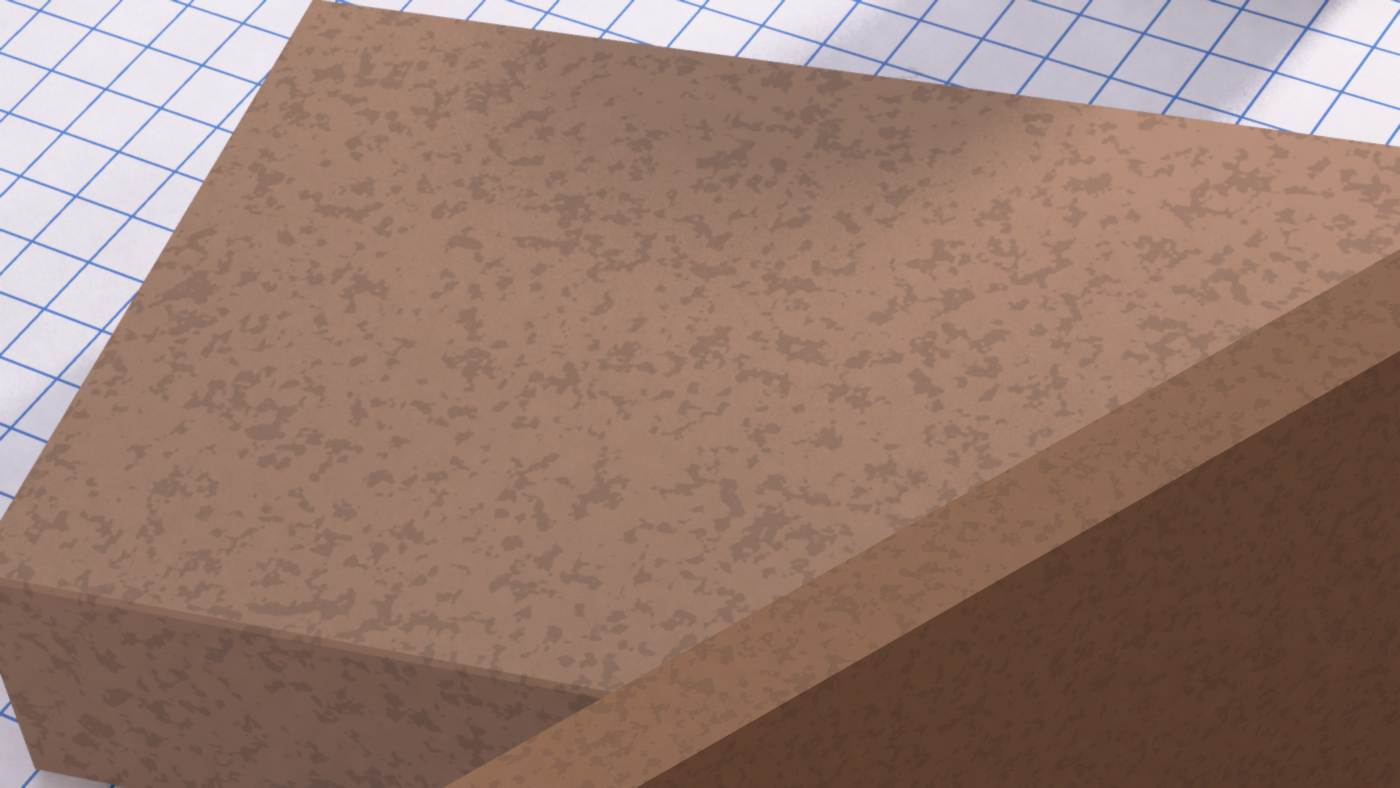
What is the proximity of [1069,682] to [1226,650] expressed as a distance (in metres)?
0.023

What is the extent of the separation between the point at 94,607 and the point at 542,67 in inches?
4.98

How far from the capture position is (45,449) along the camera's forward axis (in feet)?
2.107

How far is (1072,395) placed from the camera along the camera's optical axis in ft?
2.047

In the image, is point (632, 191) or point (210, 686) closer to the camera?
point (210, 686)

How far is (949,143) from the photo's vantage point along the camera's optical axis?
0.666 meters

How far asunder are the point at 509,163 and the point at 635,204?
2.4 centimetres

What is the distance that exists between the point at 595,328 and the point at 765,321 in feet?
0.086

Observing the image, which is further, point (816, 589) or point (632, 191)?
point (632, 191)

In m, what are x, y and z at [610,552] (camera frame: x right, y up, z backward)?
(-0.013, -0.023, -0.613)

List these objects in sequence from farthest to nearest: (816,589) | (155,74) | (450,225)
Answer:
(155,74) > (450,225) > (816,589)

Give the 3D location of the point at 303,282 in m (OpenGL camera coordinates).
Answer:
(-0.062, 0.017, -0.661)

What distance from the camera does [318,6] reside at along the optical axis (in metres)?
0.709

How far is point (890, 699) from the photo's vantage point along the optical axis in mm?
435

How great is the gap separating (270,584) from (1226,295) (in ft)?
0.488

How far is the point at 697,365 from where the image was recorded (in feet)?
2.093

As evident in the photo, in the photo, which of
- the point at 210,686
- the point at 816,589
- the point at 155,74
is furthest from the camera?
the point at 155,74

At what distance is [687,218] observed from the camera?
0.661 m

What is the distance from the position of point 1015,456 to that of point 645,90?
0.342ft

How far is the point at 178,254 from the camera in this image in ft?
2.197

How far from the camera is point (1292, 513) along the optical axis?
0.456 metres

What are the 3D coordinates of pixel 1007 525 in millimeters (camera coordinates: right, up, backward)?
(32, -14, -439)

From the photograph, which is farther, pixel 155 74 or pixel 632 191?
pixel 155 74
